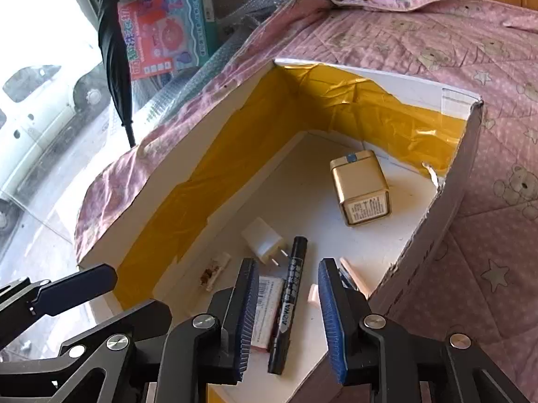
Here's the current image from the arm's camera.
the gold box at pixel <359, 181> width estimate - 4.5 cm.
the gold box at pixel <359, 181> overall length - 6.6 cm.
